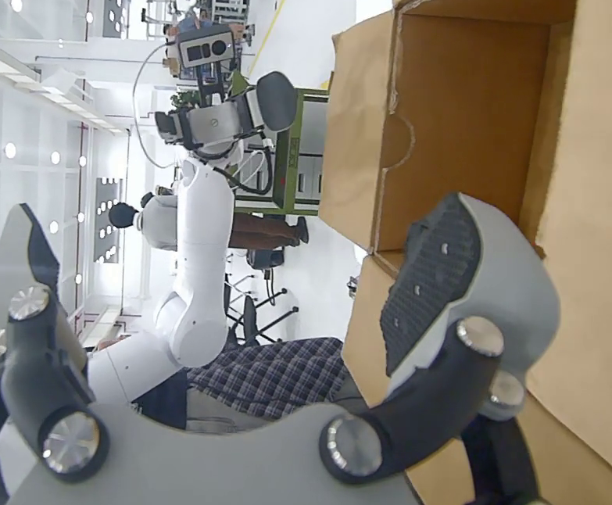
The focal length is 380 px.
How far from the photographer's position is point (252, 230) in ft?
9.273

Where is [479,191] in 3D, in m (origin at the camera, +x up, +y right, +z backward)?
(0.062, 0.173, -0.405)

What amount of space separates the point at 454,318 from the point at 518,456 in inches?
1.16

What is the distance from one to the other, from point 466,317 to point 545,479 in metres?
0.172

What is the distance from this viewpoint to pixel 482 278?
82 mm

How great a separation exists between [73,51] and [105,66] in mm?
519

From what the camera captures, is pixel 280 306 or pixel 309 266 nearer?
pixel 309 266

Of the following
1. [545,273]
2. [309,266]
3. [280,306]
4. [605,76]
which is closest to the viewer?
[545,273]

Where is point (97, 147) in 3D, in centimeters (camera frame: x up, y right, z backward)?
(177.8, -364.8, -581.3)

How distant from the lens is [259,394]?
97.0 cm

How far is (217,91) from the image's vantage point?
16.67 inches

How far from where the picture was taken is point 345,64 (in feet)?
1.298

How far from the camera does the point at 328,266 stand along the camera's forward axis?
2879 millimetres

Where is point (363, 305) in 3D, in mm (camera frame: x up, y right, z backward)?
(-51, 53, -393)

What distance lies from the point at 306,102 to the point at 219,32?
6.150 ft

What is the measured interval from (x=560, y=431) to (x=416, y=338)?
157 mm

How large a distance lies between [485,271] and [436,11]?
32.7 cm

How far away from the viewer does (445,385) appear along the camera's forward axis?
0.073 metres

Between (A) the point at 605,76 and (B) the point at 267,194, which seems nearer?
(A) the point at 605,76

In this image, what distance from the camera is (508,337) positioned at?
0.083 metres

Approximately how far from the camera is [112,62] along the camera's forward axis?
4886mm

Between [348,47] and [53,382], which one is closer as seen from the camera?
[53,382]

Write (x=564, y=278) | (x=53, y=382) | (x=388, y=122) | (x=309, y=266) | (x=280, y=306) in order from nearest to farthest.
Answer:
(x=53, y=382)
(x=564, y=278)
(x=388, y=122)
(x=309, y=266)
(x=280, y=306)
